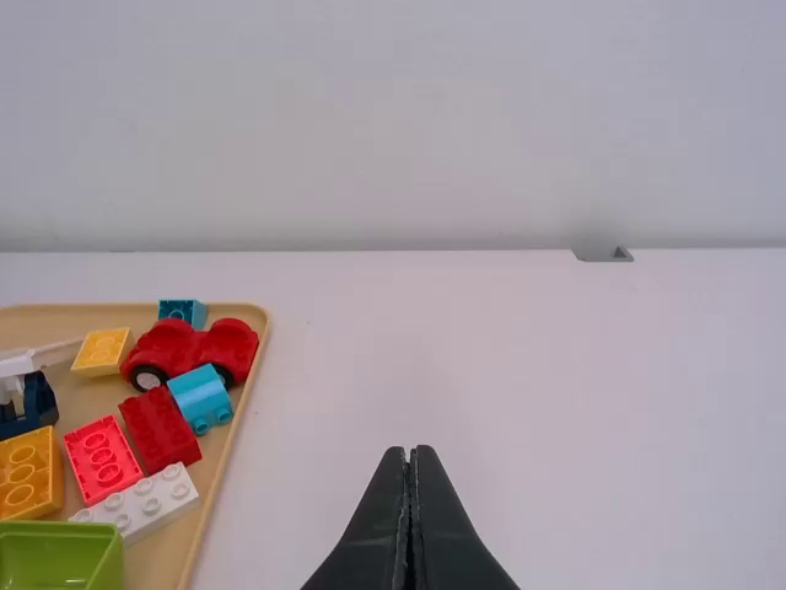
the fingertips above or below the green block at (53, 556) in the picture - Above
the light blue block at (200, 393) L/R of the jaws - Left
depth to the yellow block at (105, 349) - 37.3 centimeters
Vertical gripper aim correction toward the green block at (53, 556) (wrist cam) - Down
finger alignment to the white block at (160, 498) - Left: 14.4 centimeters and down: 15.5 centimeters
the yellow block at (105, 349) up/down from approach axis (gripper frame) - Down: 12.7 centimeters
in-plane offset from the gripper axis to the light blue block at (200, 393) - Left: 13.9 centimeters and down: 12.9 centimeters
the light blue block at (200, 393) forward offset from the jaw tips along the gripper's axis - 19.4 centimeters
